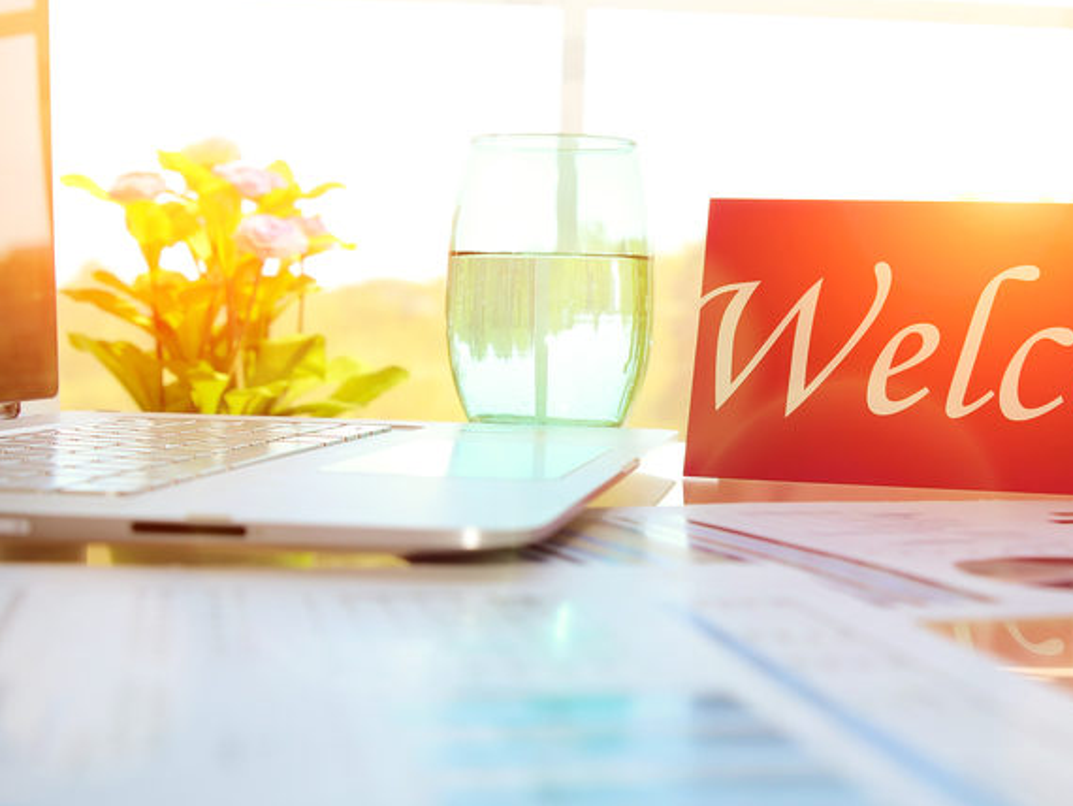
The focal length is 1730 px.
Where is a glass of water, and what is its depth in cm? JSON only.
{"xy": [550, 281], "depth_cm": 68.9}
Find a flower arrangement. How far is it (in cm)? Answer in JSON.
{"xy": [219, 292], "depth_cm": 101.4}
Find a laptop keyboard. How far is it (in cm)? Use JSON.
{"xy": [78, 454], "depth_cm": 53.8}
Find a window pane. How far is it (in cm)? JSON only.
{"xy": [848, 110], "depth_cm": 259.3}
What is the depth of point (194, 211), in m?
1.021
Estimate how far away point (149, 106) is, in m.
2.402
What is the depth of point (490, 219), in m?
0.698
